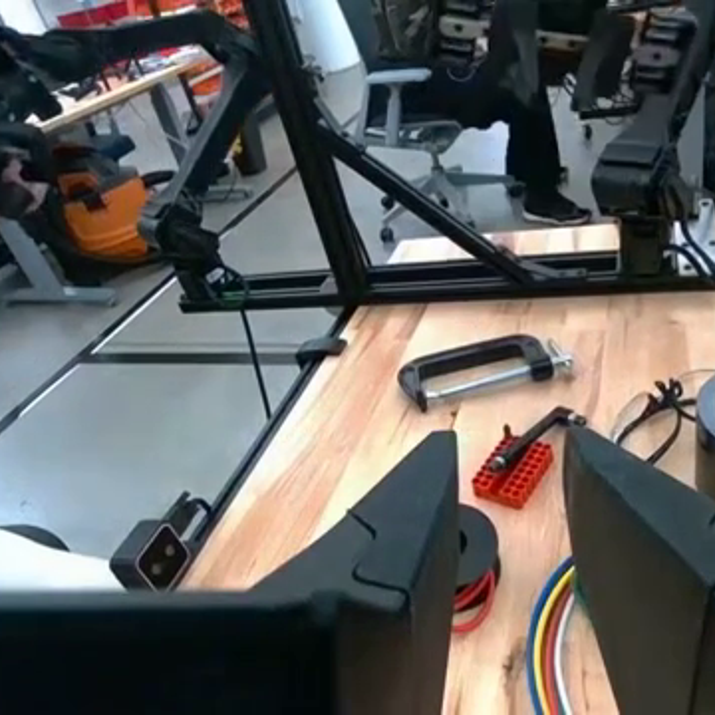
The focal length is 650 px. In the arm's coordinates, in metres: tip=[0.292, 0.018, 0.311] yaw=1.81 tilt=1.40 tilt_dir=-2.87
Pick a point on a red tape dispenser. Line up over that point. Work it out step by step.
Red tape dispenser: pixel (507, 479)
Going straight down, the gripper lands: below the picture
Gap right in the picture ≈ -0.011 m
Gap up in the picture ≈ 0.315 m
Picture right, in the arm's axes = (cos(yaw), sin(yaw)) = (cos(1.81), sin(1.81)) = (-0.237, 0.972)
Picture up, in the arm's axes = (-sin(yaw), cos(yaw)) = (-0.972, -0.237)
Move = gap right × picture right + gap up × picture up = -0.011 × (-0.237, 0.972) + 0.315 × (-0.972, -0.237) = (-0.304, -0.085) m
Goal = tip + move = (0.292, 0.018) + (-0.304, -0.085) = (-0.012, -0.067) m
Length of the move = √((-0.304)² + (-0.085)²) = 0.316 m
Lined up already (within 0.02 m)? 0.316 ≥ 0.02, so no
